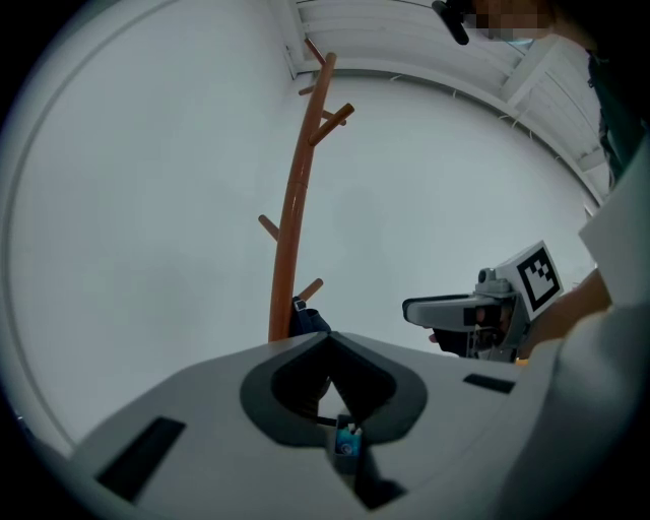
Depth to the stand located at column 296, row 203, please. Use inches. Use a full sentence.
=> The distance between the camera and the stand located at column 296, row 203 comes out to 8.4 in.
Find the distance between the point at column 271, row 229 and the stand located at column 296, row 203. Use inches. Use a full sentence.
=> Taking depth into account, the point at column 271, row 229 and the stand located at column 296, row 203 are 2.6 in apart.
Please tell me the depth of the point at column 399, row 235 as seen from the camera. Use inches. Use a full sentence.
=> The point at column 399, row 235 is at a depth of 28.2 in.
